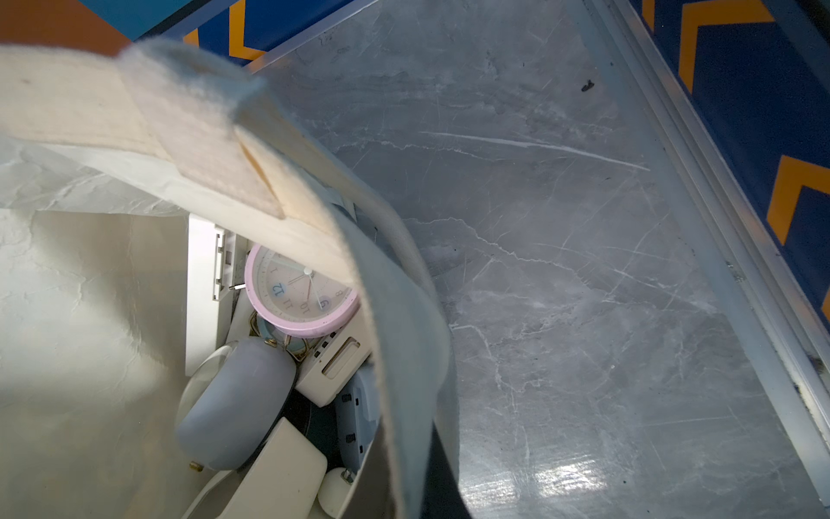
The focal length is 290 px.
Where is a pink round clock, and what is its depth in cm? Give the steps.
Pixel: (298, 299)
Edge pixels: (244, 275), (345, 323)
Size in pixels = √((345 - 244)² + (323 - 275)²) = 112 px
Real size ≈ 8.2 cm
Distance = focal length × real size / size in pixels = 290 × 8.2 / 112 = 21.2 cm
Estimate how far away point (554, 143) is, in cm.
30.3
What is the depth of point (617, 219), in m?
0.278
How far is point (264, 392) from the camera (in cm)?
21.9
